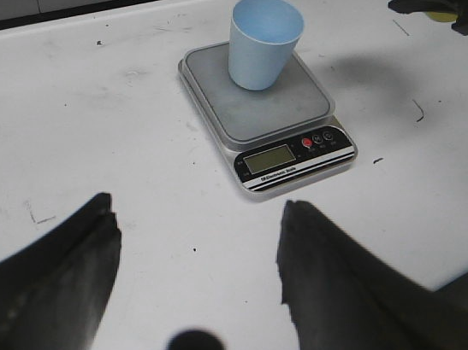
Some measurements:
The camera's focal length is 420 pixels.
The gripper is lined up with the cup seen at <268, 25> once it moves 7.0 cm to the right and 1.9 cm up.
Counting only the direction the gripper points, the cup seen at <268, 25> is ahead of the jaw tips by 37.1 cm.
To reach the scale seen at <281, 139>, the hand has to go right.
